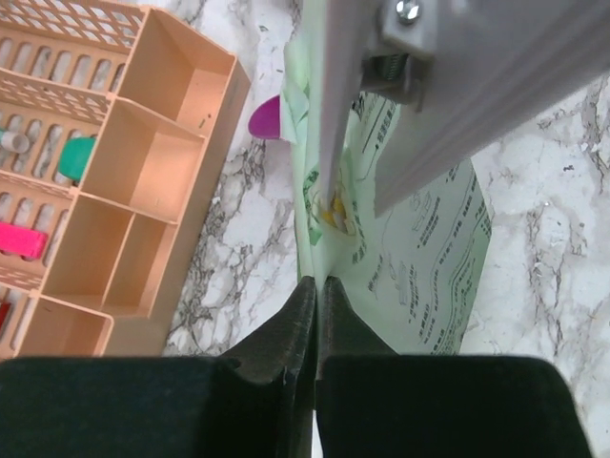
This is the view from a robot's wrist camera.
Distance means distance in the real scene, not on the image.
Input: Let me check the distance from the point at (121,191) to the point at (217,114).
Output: About 10.7 cm
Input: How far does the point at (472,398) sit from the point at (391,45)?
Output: About 5.8 cm
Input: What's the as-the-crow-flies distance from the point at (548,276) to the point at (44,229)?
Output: About 47.7 cm
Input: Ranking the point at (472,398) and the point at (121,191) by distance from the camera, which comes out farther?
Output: The point at (121,191)
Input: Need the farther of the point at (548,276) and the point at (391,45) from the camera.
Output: The point at (548,276)
